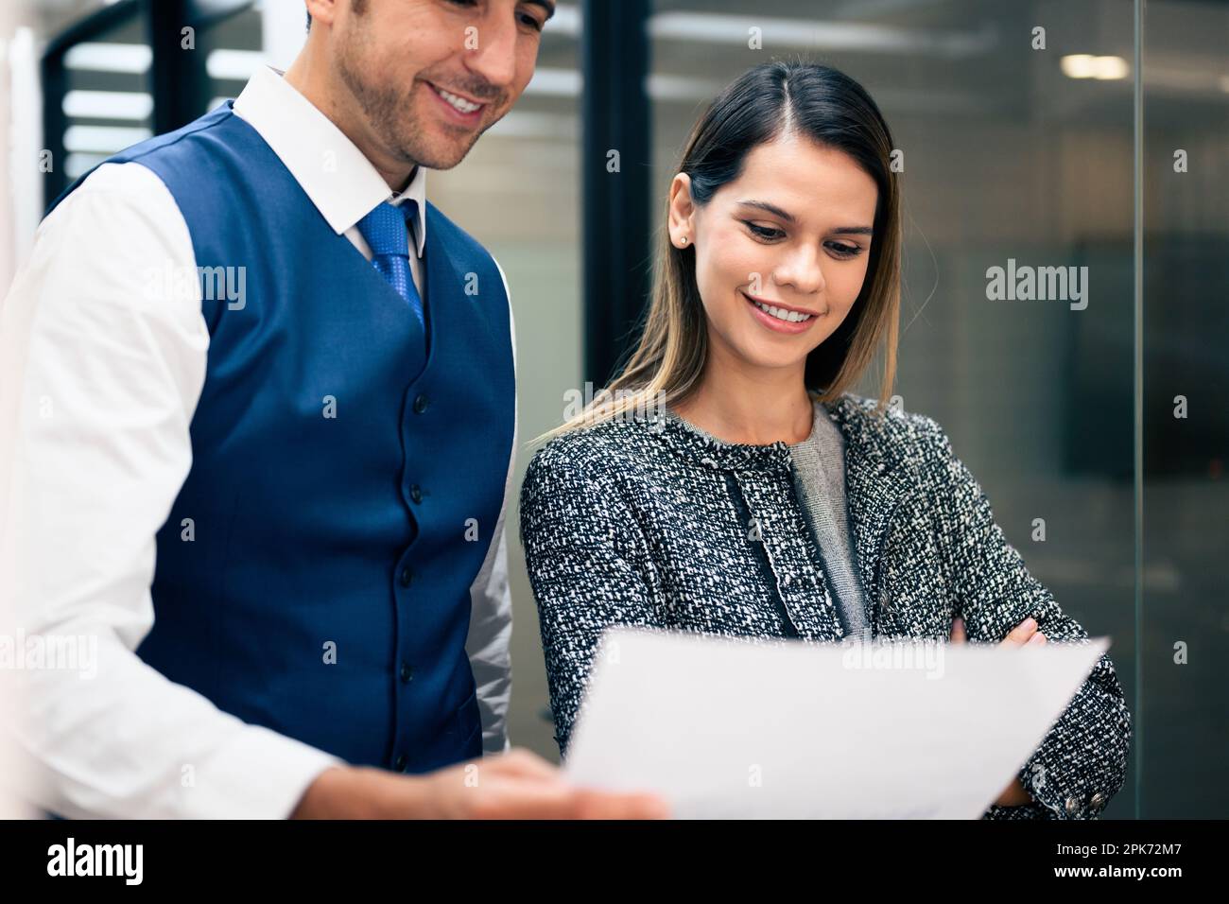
what depth is the white paper at
Measure in cm. A rough figure will do. approximately 93 cm
I'd like to know the width of the tweed jacket. Measure in cm. A rough figure will do. approximately 45 cm
Judging from the image, how far is the white paper at pixel x=819, y=723 from the blue vest at pixel x=327, y=466 (cm)? A rough figure will do. approximately 40 cm
Measure the white paper for me, longest side. Measure in cm. A rough figure will do. approximately 25 cm
